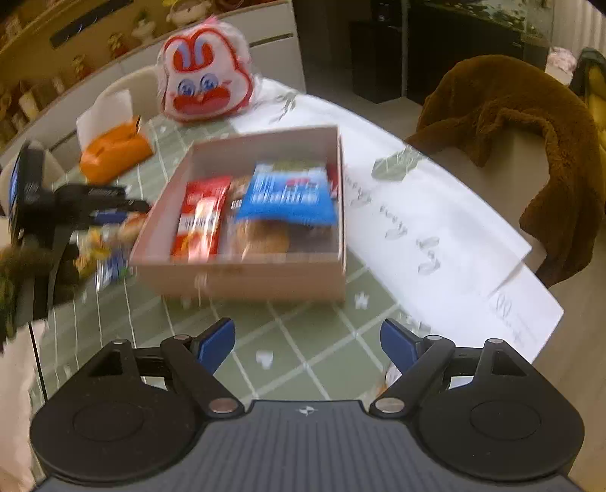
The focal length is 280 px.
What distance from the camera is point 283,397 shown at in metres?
0.208

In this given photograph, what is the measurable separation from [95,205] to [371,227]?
301 millimetres

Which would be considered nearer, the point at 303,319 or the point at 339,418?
the point at 339,418

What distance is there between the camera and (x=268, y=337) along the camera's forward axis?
24.0cm

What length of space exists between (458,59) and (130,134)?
1973 millimetres

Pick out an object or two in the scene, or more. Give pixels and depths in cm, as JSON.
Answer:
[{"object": "blue seaweed pack", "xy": [288, 197], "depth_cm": 26.8}, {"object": "box", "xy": [242, 273], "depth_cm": 22.5}, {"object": "red snack pack", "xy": [201, 220], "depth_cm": 30.0}]

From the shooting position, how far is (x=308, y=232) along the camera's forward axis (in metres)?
0.273

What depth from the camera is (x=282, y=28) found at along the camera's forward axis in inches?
41.38

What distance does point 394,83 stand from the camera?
6.387ft

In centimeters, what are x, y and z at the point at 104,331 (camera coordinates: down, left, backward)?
(8.9, 23.9, -26.2)

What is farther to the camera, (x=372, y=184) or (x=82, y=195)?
(x=372, y=184)

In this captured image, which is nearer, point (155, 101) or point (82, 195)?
point (82, 195)

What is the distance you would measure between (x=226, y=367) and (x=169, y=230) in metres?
0.167

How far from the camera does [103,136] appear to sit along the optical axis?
0.410 metres

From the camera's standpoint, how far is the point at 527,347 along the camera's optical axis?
0.634 ft

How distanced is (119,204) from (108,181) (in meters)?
0.282

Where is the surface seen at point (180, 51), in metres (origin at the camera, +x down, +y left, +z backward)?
(-0.386, 0.238, -0.389)

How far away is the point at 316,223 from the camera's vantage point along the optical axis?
0.821 ft
